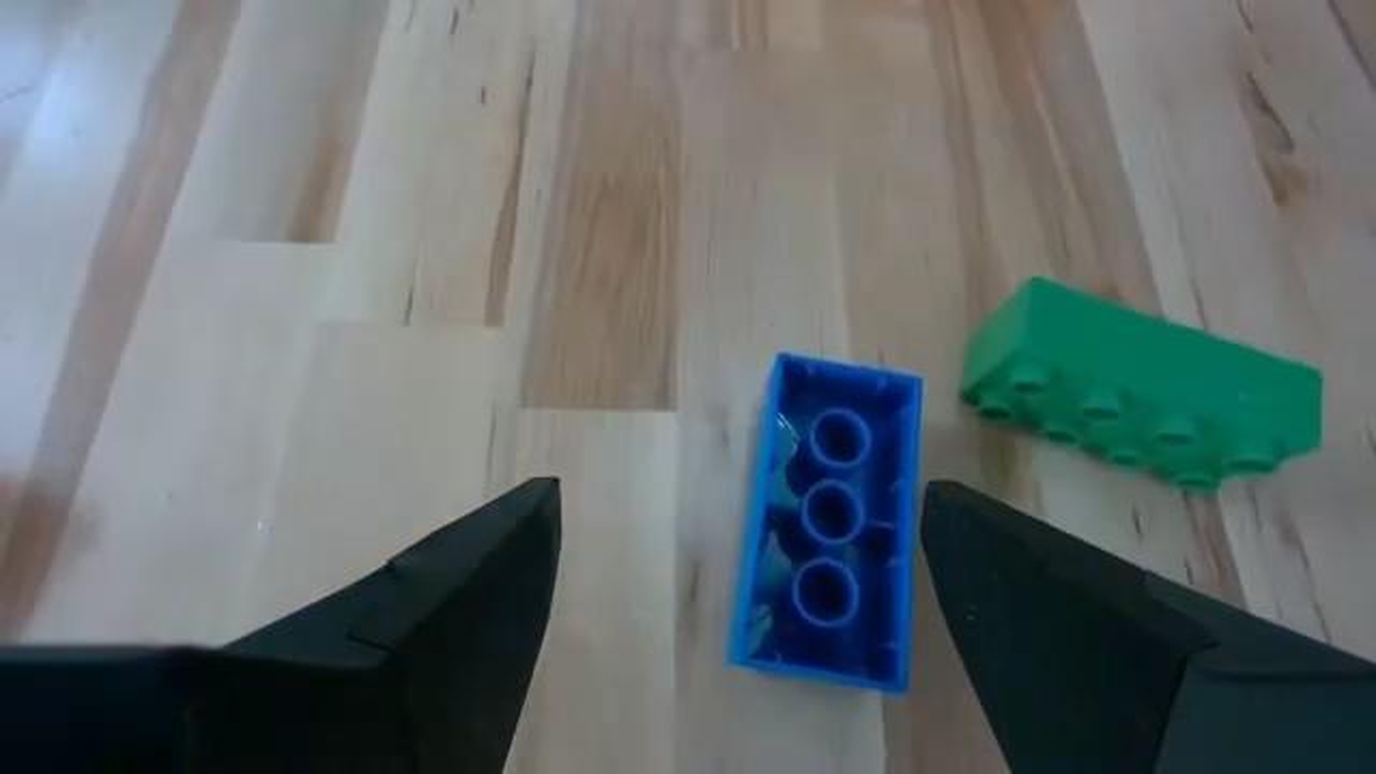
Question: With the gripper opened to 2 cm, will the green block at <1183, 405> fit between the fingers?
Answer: No.

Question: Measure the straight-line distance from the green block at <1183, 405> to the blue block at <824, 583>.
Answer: 8.4 cm.

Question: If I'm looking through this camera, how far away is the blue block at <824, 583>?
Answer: 13.6 cm.

